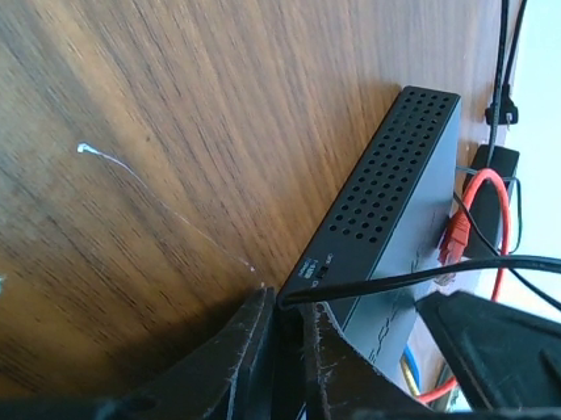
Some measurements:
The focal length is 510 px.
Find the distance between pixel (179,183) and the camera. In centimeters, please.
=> 10.9 centimeters
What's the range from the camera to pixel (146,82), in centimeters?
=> 9.5 centimeters
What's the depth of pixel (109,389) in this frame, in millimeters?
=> 106 millimeters
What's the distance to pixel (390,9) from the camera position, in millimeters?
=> 189 millimeters
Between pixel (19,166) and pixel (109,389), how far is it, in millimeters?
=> 52 millimeters
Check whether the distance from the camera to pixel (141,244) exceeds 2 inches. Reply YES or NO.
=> YES
